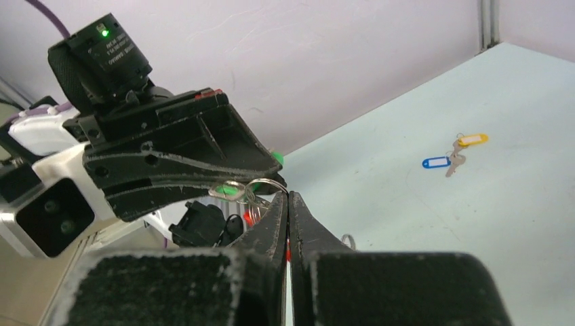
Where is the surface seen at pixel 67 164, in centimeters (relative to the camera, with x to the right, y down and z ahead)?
(-14.8, 0.0, 19.3)

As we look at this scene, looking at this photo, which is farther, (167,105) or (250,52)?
(250,52)

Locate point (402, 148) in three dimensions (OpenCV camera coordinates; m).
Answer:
(0.228, -0.032, 0.589)

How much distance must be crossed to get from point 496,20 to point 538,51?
128 millimetres

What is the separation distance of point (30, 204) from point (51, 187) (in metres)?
0.01

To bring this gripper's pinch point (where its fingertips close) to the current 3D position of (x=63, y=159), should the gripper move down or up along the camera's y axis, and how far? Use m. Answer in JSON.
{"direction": "up", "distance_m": 0.020}

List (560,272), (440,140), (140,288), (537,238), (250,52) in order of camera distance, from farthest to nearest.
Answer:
(250,52), (440,140), (537,238), (560,272), (140,288)

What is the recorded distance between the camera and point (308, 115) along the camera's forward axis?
777mm

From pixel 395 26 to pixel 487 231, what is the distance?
502 mm

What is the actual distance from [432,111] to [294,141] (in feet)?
1.17

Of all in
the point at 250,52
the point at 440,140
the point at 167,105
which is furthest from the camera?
the point at 250,52

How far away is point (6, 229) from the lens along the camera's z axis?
0.17m

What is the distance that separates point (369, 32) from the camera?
2.230 ft

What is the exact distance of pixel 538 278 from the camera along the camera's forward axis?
345 mm

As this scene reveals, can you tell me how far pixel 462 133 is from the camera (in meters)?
0.55

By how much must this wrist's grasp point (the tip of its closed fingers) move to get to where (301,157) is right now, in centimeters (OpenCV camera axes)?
(2.9, -3.3, 56.7)

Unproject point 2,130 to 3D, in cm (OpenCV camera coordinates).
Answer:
(-39.7, -4.7, 39.9)

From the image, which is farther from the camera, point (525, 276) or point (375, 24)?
point (375, 24)

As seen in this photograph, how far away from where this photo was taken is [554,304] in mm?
323

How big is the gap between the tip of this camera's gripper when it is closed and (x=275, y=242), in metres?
0.07

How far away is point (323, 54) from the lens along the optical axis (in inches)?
27.15

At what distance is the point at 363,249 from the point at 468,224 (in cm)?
15.8

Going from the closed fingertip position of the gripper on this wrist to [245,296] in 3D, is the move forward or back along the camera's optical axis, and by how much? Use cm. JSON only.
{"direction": "back", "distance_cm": 11.8}

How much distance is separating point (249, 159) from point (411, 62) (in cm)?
71.3

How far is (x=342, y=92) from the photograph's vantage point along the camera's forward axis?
0.76 metres

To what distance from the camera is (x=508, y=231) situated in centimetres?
39.5
